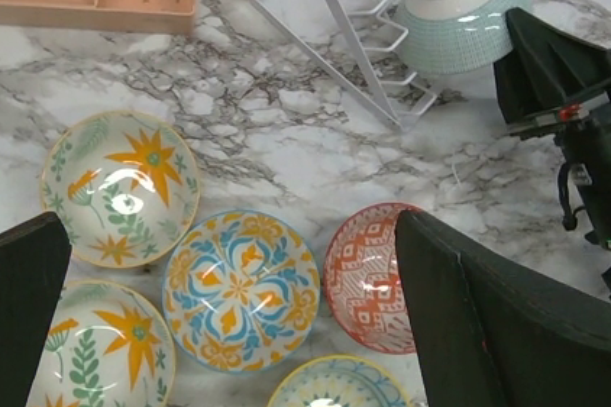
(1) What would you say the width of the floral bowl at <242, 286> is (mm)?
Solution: 119 mm
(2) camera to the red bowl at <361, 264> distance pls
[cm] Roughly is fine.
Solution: 44 cm
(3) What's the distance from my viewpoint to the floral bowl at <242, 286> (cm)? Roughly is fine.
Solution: 48 cm
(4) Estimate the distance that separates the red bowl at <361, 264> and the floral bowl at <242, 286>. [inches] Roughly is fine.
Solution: 4 in
